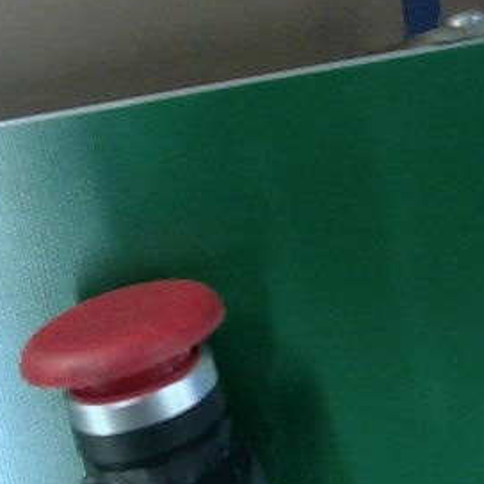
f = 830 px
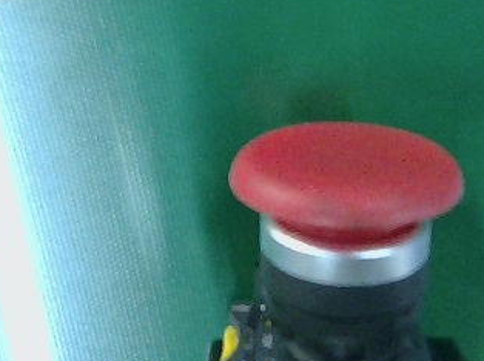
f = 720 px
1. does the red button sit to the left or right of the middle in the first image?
left
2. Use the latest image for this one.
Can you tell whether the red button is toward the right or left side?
right
